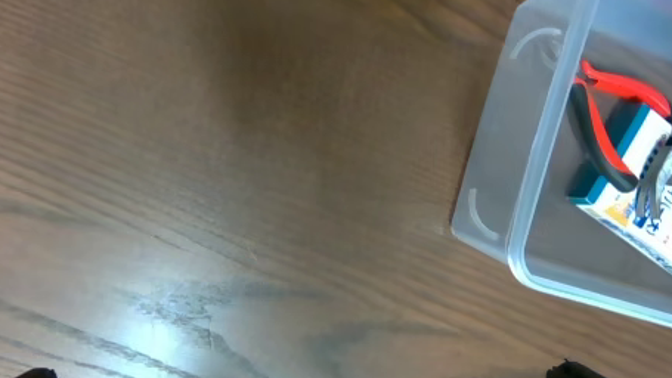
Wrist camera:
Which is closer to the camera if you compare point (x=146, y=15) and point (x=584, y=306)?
Going with point (x=146, y=15).

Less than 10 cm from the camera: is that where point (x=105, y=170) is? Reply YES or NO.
NO

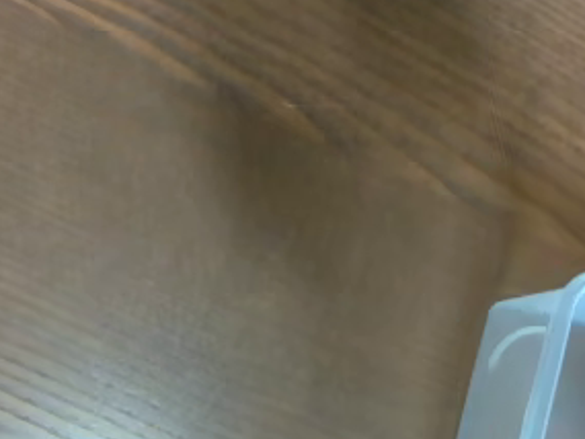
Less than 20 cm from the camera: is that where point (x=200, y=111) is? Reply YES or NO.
NO

